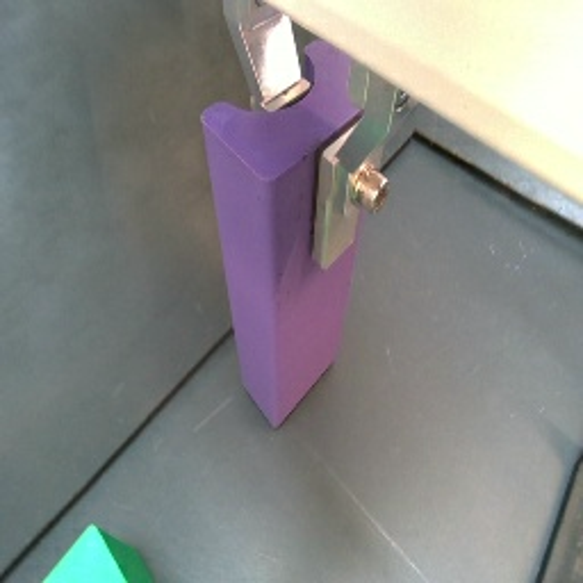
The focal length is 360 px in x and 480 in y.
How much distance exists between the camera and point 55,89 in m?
0.20

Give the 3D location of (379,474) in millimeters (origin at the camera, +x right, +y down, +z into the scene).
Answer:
(58, 83, 217)

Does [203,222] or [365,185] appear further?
[203,222]

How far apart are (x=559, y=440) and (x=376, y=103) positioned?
216mm

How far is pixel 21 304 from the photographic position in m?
0.19

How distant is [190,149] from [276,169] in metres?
0.14

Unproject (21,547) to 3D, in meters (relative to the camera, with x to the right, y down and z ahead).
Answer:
(-0.146, 0.106, 0.196)

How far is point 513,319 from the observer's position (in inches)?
10.35

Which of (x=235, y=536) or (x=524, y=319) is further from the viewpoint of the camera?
(x=524, y=319)

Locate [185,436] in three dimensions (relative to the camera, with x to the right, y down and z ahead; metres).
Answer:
(-0.065, 0.070, 0.232)

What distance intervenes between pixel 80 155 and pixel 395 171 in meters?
0.27

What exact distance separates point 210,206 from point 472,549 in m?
0.23

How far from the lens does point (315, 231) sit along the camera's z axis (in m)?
0.15

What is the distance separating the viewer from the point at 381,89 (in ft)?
0.34

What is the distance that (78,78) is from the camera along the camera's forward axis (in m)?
0.21

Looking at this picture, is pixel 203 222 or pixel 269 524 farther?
pixel 203 222

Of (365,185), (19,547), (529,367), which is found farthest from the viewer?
(529,367)

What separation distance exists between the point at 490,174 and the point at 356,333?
0.597ft

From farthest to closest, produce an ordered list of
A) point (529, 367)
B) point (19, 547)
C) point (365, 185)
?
point (529, 367), point (19, 547), point (365, 185)

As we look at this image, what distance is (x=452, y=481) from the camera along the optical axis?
0.21 metres

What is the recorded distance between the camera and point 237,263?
0.17m

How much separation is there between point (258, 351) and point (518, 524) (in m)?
0.17

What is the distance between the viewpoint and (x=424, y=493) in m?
0.21
